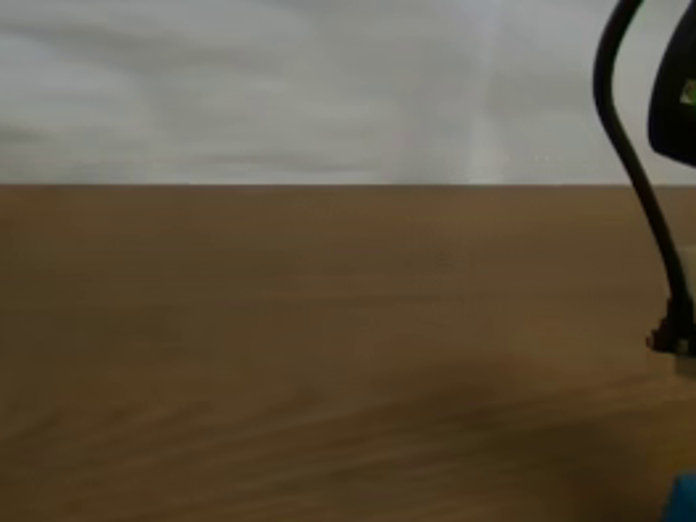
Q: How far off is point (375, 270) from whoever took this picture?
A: Roughly 54.5 cm
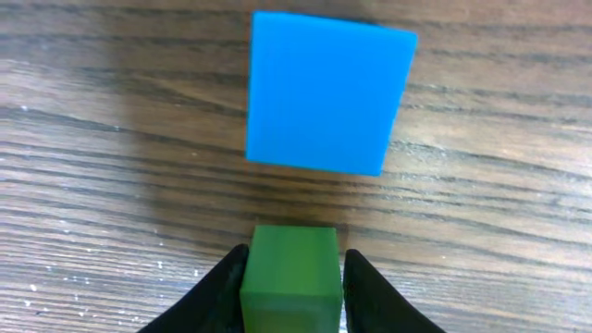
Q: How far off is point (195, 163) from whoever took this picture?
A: Roughly 8.9 cm
